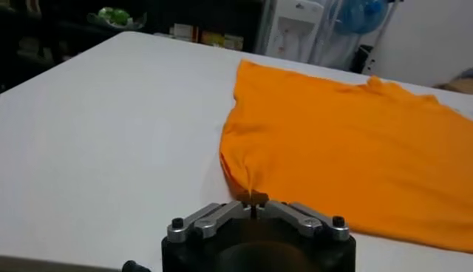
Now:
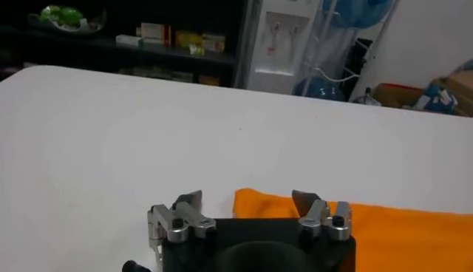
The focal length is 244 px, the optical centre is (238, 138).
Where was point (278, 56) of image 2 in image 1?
[287, 55]
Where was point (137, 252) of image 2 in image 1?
[196, 94]
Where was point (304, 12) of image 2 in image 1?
[311, 19]
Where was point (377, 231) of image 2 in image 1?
[311, 106]
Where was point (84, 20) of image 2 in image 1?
[130, 19]
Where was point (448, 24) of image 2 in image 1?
[445, 35]
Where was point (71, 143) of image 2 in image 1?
[158, 62]
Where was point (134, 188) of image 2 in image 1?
[191, 79]
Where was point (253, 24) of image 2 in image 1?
[267, 27]
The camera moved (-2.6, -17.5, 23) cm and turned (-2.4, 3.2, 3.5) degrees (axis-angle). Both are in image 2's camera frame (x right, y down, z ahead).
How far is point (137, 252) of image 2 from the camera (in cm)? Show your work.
In image 1: (196, 94)
Lens distortion: small
Without the rotation = (196, 94) rotated by (2.4, -3.2, -3.5) degrees = (178, 86)
Disparity in y = 86 - 252 = -166 px
Pixels from centre = 86 - 138 = -52 px
Depth = (focal length * move down - pixels from centre * move ahead) / disparity = (244 * (-17.5) - (-52) * 23) / (-166) = (-4270 - (-1196)) / (-166) = -3074 / (-166) = 18.5 cm
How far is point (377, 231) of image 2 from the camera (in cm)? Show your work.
In image 1: (311, 106)
Lens distortion: small
Without the rotation = (311, 106) rotated by (2.4, -3.2, -3.5) degrees = (294, 92)
Disparity in y = 92 - 231 = -139 px
Pixels from centre = 92 - 138 = -46 px
Depth = (focal length * move down - pixels from centre * move ahead) / disparity = (244 * (-17.5) - (-46) * 23) / (-139) = (-4270 - (-1058)) / (-139) = -3212 / (-139) = 23.1 cm
